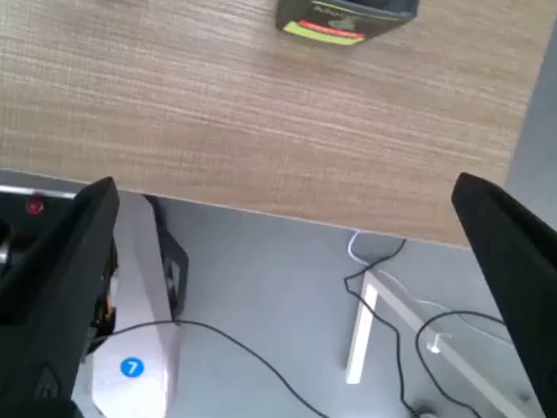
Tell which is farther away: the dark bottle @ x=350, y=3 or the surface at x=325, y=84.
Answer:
surface at x=325, y=84
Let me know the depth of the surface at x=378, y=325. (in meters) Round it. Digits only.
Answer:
1.24
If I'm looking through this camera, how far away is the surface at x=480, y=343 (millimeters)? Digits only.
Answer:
1351
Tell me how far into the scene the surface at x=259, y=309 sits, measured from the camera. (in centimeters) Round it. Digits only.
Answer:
117
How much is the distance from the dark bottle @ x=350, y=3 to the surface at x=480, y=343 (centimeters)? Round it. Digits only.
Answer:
137
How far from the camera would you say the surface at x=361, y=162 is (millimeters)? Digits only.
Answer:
348
